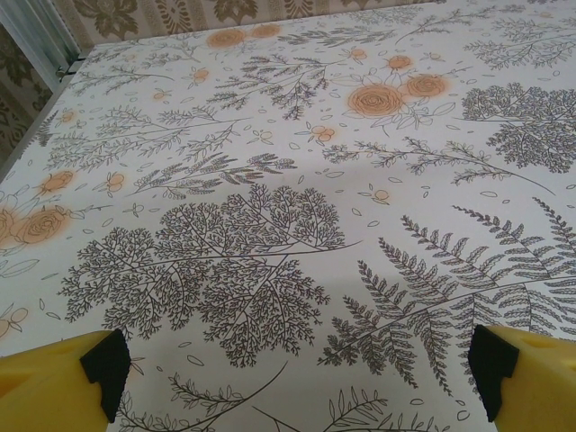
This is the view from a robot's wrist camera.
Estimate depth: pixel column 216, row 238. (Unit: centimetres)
Roughly 19.8 cm.
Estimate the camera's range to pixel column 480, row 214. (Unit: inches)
Close to 7.4 in.
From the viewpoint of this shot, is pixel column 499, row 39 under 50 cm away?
Yep
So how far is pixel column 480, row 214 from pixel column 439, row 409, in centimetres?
Estimated: 10.2 cm.
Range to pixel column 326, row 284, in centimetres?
17.3 cm from the camera.
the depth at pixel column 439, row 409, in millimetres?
135 mm from the camera.
